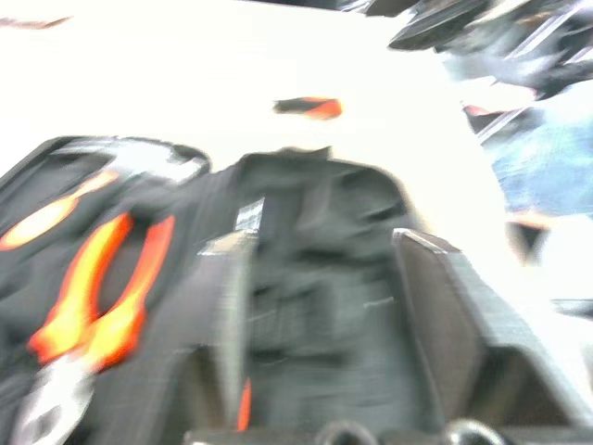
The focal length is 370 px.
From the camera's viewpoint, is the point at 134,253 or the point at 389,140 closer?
the point at 134,253

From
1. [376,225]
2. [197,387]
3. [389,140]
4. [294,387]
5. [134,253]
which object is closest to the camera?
[197,387]

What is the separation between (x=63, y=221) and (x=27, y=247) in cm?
2.4

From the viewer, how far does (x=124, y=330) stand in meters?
0.17

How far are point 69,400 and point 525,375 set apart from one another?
170mm

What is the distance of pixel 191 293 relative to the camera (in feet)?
0.22

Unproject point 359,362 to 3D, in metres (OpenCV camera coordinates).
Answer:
(0.032, 0.073, 0.191)

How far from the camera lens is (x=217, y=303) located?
0.213ft

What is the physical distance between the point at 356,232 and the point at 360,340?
2.99 inches

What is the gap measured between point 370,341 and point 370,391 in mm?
27

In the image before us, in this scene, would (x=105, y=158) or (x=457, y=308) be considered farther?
(x=105, y=158)

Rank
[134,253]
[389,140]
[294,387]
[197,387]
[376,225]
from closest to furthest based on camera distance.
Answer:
[197,387], [294,387], [134,253], [376,225], [389,140]

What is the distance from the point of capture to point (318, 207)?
0.26 metres

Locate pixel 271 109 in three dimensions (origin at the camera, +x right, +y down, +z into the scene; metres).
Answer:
(-0.027, -0.116, 0.375)

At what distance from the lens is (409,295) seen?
95 millimetres

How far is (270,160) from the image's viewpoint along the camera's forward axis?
28.2cm

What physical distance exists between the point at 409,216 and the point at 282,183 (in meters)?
0.10

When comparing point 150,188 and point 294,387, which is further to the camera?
point 150,188

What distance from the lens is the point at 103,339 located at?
0.17 m

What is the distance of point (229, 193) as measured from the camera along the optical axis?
0.25m

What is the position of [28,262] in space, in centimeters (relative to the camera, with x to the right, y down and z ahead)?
(-14.5, 2.2, 19.4)

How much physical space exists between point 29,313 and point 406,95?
42.5 centimetres

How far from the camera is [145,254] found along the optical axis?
0.21 m
